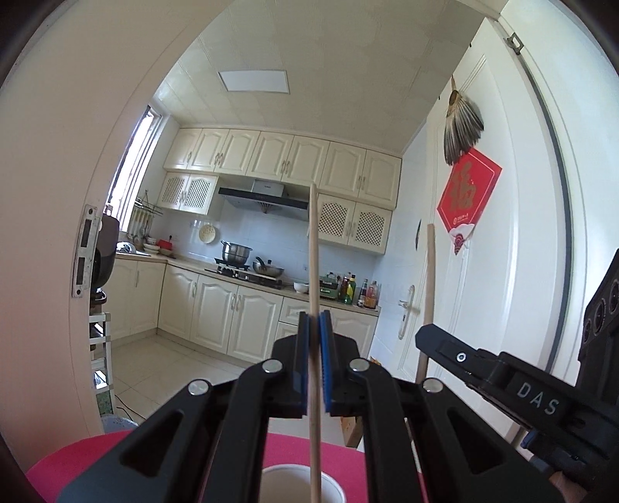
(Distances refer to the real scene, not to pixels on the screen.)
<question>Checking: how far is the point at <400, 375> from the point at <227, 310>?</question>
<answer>1.60 m</answer>
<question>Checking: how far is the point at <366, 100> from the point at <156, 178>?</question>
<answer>2.37 m</answer>
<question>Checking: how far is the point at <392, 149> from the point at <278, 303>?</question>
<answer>1.85 m</answer>
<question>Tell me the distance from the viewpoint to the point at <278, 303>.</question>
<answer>1.99 m</answer>
